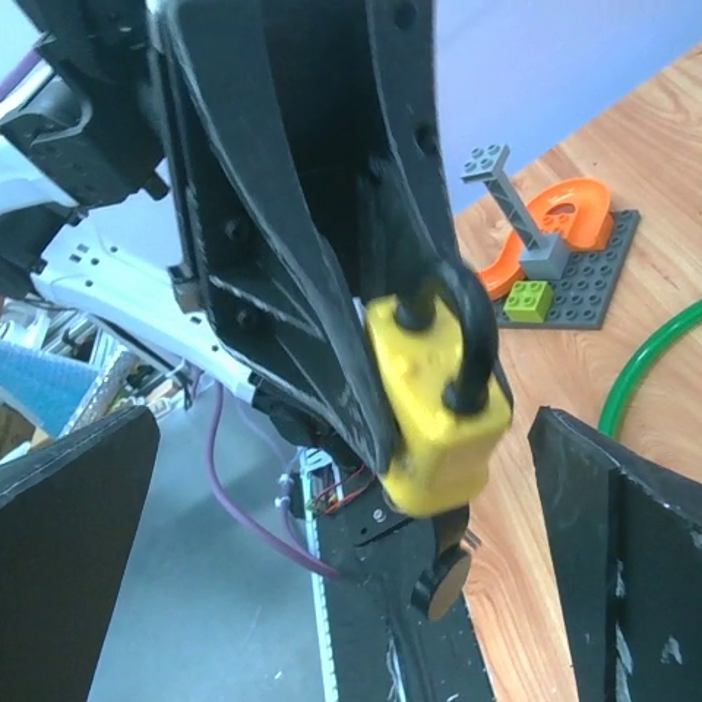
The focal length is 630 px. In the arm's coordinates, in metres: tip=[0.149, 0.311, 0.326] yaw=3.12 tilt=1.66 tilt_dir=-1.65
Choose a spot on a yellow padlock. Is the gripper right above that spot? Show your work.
Yellow padlock: pixel (433, 478)
Going straight down, the gripper lands at: (359, 444)
Gap right in the image: about 0.013 m
Gap up in the image: about -0.009 m
Image right, in the arm's axes = (cos(yaw), sin(yaw)) = (cos(3.12), sin(3.12)) = (-1.000, 0.022)
Image up, in the arm's axes = (-sin(yaw), cos(yaw)) = (-0.022, -1.000)
Move = gap right * image right + gap up * image up = 0.013 * (-1.000, 0.022) + (-0.009) * (-0.022, -1.000) = (-0.013, 0.009) m
New position = tip + move = (0.149, 0.311) + (-0.013, 0.009) = (0.136, 0.320) m
Length of the move = sqrt((-0.013)^2 + 0.009^2) = 0.016 m
Lined up (within 0.02 m)? 0.016 < 0.02, so yes
